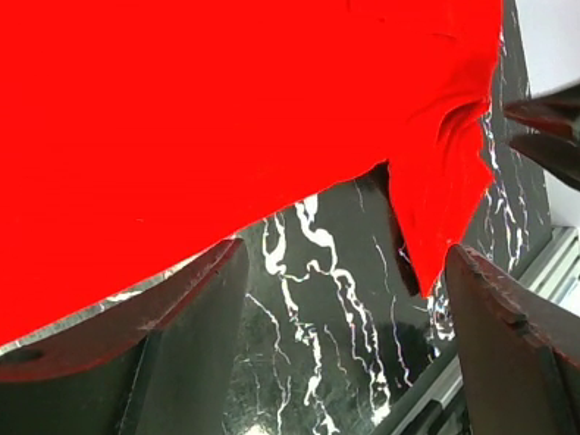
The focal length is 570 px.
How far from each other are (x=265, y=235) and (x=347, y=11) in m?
0.182

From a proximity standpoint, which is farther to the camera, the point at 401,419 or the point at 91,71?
the point at 401,419

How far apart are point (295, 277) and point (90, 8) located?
213 mm

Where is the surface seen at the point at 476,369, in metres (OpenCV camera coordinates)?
(0.038, 0.031, 0.115)

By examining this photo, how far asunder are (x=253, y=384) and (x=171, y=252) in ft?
0.365

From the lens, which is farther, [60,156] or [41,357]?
[60,156]

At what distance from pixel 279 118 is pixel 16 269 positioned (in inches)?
7.14

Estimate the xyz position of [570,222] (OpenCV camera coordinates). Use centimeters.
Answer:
(40.0, 0.8, 78.0)

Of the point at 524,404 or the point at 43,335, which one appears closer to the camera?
the point at 524,404

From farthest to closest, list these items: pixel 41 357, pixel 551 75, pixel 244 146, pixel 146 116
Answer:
1. pixel 551 75
2. pixel 244 146
3. pixel 146 116
4. pixel 41 357

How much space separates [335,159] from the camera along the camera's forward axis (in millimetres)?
423

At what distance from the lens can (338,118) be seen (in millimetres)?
423

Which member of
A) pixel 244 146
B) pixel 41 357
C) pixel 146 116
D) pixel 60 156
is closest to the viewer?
pixel 41 357

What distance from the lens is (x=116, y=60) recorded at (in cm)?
30.6

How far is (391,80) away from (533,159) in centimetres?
15.5

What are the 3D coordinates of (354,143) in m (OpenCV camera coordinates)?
(0.050, -0.057, 0.435)

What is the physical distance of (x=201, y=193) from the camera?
347 millimetres

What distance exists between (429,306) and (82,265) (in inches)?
12.81

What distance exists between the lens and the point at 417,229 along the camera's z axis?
0.496 metres

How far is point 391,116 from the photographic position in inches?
18.29

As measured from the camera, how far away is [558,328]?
86mm

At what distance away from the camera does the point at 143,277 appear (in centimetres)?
32.4

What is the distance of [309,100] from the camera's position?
1.319 ft
